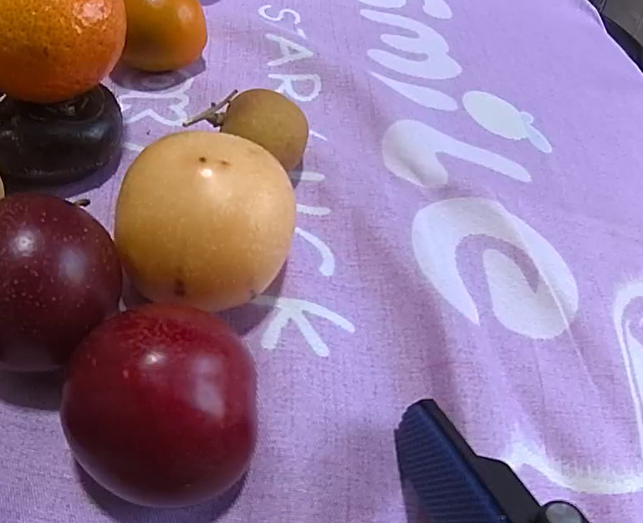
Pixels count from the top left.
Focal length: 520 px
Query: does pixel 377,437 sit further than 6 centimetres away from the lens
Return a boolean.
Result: True
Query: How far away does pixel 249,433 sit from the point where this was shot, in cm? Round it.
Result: 9 centimetres
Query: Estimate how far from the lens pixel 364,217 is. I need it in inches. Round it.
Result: 6 inches
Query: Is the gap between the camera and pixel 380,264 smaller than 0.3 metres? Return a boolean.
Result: True
